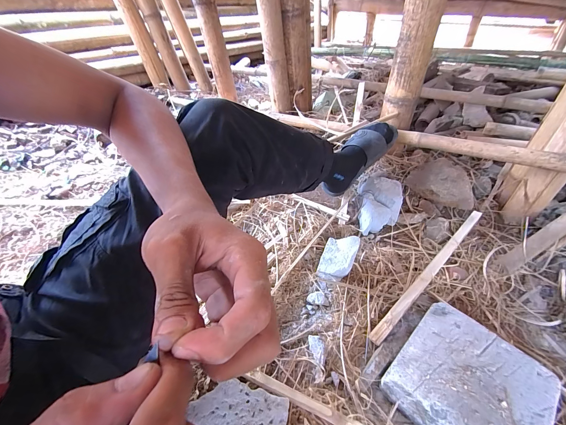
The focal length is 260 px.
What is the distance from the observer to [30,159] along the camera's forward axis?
1.064 meters

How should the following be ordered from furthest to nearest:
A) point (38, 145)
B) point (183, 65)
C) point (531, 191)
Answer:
point (183, 65), point (38, 145), point (531, 191)

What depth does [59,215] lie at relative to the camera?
78.9cm

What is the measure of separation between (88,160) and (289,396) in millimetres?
1169

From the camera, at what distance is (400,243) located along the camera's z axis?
71.6 cm

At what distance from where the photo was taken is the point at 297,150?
0.517 m

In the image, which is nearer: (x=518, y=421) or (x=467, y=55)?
(x=518, y=421)

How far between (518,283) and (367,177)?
0.488m

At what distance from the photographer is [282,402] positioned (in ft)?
1.357

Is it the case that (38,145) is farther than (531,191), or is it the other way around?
(38,145)

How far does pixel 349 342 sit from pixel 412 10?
86.0cm

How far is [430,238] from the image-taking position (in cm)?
71.9

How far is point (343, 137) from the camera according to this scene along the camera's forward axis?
83.6cm

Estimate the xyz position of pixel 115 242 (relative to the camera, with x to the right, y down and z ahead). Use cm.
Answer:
(-21.3, 3.9, 33.4)

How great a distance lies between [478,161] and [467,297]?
0.652 metres

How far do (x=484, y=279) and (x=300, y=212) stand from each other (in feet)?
1.601

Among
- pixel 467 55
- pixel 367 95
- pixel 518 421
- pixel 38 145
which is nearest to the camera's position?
pixel 518 421

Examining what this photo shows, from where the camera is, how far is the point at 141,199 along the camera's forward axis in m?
0.347

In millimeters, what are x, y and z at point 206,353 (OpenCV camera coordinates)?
(-34, 63, 117)

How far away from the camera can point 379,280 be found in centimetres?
62.5

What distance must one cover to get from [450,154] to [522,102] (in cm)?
34.9

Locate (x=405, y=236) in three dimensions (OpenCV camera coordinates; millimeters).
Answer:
(350, 68, 736)

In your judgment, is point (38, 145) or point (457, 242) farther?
point (38, 145)
